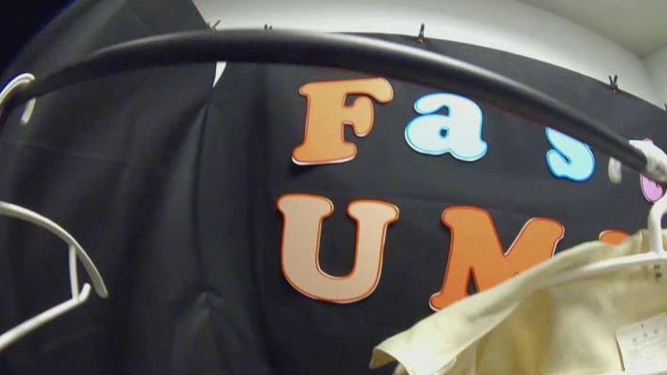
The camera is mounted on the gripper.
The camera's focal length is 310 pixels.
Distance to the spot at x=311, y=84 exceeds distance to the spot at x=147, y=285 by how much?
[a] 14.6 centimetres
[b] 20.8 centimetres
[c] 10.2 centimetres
b
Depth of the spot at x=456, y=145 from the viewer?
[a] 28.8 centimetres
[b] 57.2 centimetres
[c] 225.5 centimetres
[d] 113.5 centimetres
b
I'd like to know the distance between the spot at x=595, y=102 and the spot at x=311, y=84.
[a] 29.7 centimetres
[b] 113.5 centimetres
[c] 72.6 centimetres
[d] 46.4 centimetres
c
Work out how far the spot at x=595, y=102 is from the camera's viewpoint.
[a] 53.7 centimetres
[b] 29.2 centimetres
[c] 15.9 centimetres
a
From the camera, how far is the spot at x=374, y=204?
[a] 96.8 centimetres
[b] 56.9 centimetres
b
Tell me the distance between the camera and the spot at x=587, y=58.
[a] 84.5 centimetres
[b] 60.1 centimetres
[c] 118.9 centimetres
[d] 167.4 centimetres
b
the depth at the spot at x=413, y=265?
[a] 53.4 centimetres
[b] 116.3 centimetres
a
